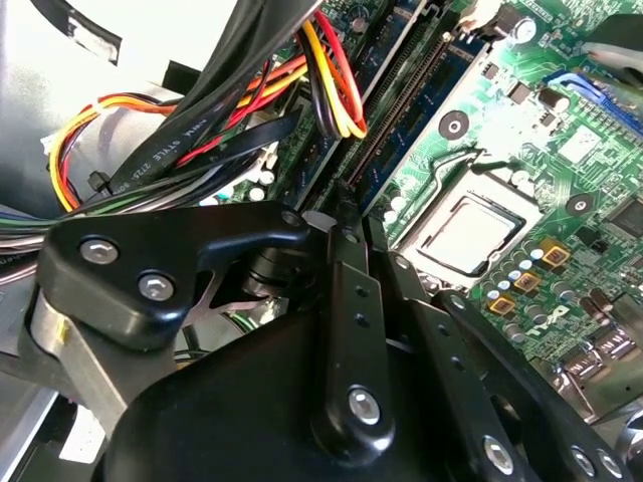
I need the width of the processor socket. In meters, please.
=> 0.054 m
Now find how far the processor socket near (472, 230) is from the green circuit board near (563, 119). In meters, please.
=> 0.056 m
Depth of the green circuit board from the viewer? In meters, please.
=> 0.156 m
